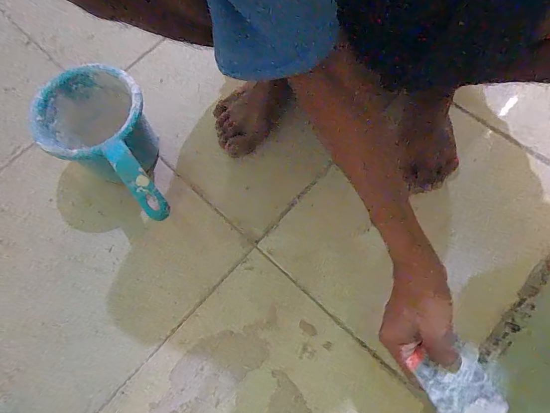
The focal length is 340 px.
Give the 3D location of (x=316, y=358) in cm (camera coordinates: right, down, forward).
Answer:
(5.5, 20.2, 44.7)

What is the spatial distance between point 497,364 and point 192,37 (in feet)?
1.756

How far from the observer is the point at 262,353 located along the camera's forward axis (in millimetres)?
455

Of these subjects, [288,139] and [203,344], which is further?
[288,139]

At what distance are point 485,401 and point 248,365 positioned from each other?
270 mm

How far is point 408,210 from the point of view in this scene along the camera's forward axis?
0.346 meters

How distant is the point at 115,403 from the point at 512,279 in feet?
1.846

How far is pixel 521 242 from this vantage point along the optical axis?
1.615 feet

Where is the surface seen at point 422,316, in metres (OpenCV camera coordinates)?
(0.140, 0.105, 0.322)

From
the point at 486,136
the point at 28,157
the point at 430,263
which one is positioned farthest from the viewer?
the point at 486,136

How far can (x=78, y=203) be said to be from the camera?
506mm

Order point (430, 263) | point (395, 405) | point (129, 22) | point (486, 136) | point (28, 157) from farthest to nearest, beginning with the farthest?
point (486, 136) > point (28, 157) > point (395, 405) > point (430, 263) > point (129, 22)

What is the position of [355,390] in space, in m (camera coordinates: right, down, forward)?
(0.104, 0.237, 0.434)

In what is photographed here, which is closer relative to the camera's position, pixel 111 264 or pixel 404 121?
pixel 404 121

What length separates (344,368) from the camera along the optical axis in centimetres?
44.3

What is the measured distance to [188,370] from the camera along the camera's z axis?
0.447 metres

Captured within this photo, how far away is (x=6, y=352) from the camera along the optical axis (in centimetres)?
46.1

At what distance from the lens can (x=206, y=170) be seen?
54.4 centimetres

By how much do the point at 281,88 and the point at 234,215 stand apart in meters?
0.211

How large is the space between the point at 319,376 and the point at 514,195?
1.311 feet

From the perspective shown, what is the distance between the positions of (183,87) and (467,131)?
1.559ft

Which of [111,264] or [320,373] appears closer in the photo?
[320,373]

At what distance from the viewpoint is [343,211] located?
51.2 cm
